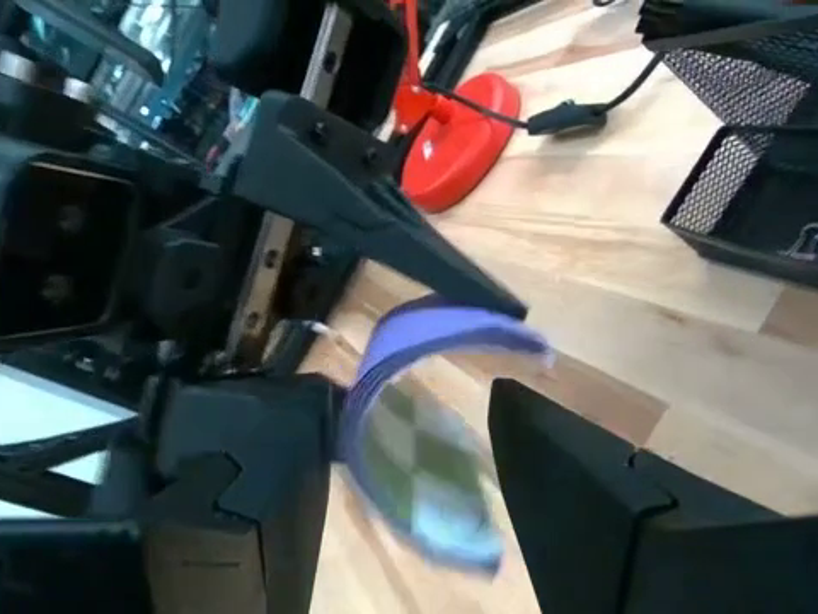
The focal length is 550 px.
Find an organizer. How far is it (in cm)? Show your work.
Pixel: (777, 178)
Endpoints: (781, 276), (787, 126)
Span in pixels = sqrt((787 - 781)^2 + (276 - 126)^2) = 150 px
True span ≈ 6.4 cm
Depth = focal length * true span / span in pixels = 550 * 6.4 / 150 = 23.5 cm
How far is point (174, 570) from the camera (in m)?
0.037
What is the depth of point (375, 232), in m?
0.151
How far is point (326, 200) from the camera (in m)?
0.151
